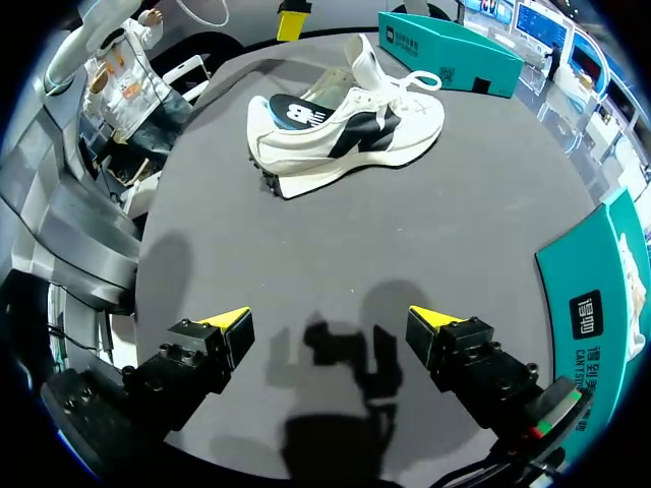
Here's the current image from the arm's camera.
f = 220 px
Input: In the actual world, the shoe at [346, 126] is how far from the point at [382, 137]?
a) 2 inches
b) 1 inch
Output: a)
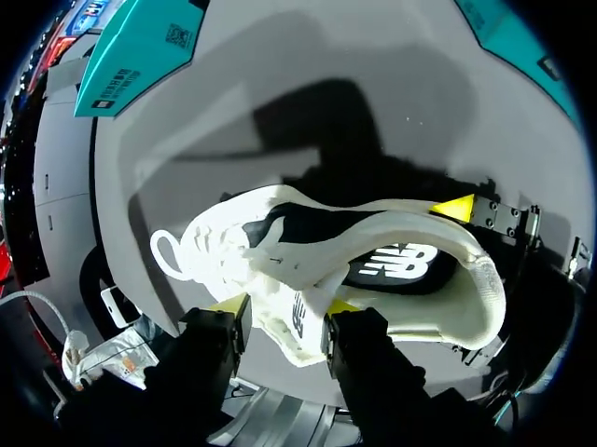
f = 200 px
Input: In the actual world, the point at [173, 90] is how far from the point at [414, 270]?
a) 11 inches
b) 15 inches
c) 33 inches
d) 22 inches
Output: b)
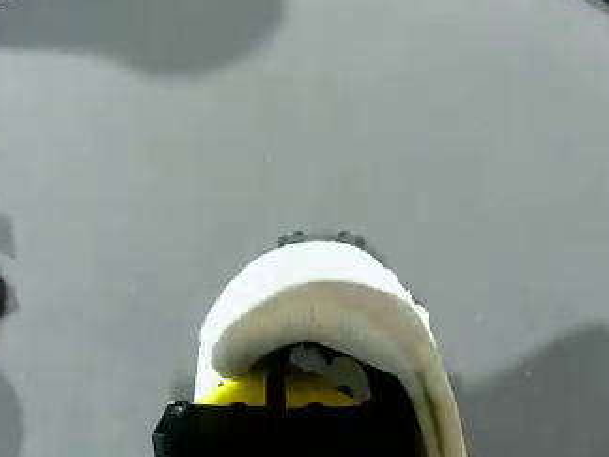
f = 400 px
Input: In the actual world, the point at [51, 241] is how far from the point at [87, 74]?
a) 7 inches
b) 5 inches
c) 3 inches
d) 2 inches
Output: b)
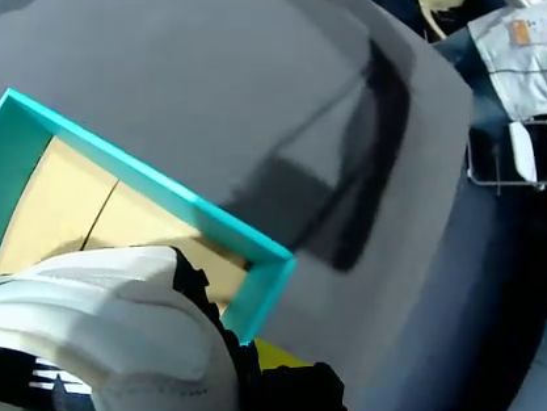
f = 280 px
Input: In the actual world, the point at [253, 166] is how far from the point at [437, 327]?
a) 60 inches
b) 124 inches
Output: a)
